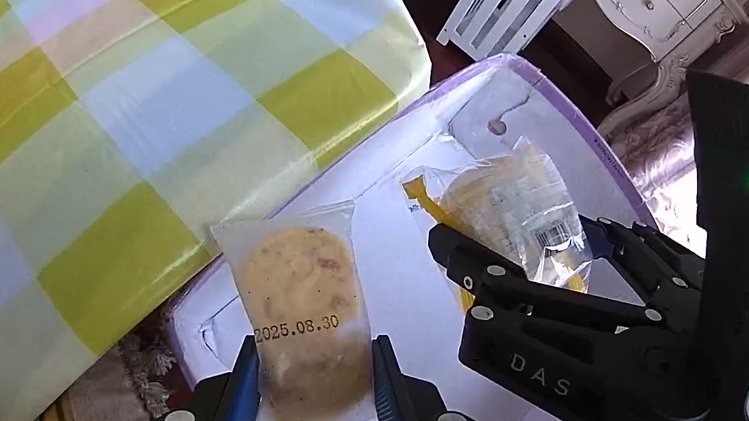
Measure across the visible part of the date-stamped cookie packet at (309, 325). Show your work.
True span ≈ 3.6 cm
Edge pixels: (254, 335), (368, 316)
Span in the image = √((368 - 254)² + (335 - 316)²) = 116 px
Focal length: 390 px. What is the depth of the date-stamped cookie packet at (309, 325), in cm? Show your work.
Depth = focal length × true span / span in the image = 390 × 3.6 / 116 = 12.1 cm
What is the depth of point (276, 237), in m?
0.13
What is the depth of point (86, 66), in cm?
14.5
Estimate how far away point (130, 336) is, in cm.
16.3
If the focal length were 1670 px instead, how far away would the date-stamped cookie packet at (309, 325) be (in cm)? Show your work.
Depth = focal length × true span / span in the image = 1670 × 3.6 / 116 = 51.8 cm
